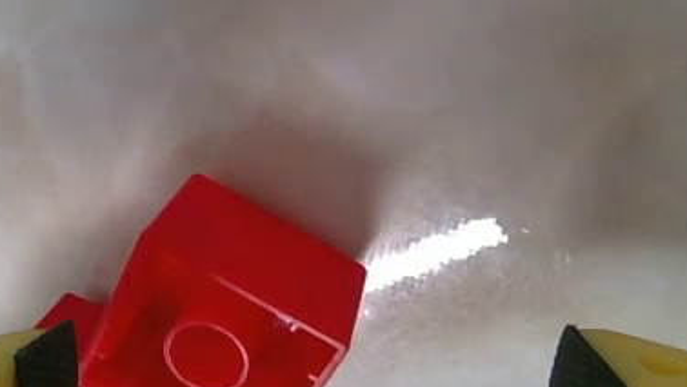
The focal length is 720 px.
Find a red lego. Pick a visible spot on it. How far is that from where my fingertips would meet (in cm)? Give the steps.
Where the fingertips would meet: at (312, 365), depth ≈ 9.3 cm
Red lego: at (228, 318), depth ≈ 10.1 cm
Ahead = object depth - fingertip depth = 10.1 - 9.3 = 0.8 cm
Right of the fingertips ≈ -1.2 cm
Down from the fingertips ≈ -0.4 cm
Straight-line distance = √(ahead² + right² + down²) = √(0.8² + (-1.2)² + (-0.4)²) = 1.5 cm
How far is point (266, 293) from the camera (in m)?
0.097
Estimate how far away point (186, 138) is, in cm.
11.7
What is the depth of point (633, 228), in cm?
10.6
